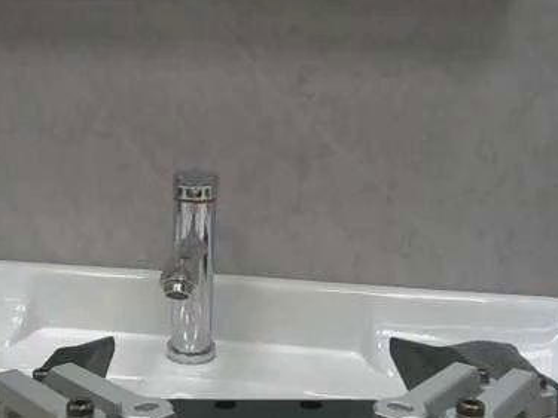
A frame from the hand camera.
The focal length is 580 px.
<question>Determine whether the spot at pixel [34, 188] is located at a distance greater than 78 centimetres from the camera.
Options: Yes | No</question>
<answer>No</answer>
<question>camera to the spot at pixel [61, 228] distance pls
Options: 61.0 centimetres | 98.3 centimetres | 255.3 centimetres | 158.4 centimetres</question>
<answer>61.0 centimetres</answer>
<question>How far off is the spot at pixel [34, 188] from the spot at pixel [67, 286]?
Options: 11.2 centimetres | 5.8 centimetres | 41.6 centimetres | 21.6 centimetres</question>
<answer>11.2 centimetres</answer>
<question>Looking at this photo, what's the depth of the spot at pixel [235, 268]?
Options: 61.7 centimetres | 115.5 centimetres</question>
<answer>61.7 centimetres</answer>
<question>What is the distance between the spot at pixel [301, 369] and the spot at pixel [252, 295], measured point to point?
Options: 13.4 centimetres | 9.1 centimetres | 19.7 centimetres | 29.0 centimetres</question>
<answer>9.1 centimetres</answer>
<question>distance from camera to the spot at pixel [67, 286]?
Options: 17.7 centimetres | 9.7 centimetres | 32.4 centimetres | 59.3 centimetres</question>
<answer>59.3 centimetres</answer>
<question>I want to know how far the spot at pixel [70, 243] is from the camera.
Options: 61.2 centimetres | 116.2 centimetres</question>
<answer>61.2 centimetres</answer>
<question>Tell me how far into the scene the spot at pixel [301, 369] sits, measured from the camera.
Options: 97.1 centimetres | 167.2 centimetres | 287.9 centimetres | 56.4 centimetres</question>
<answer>56.4 centimetres</answer>
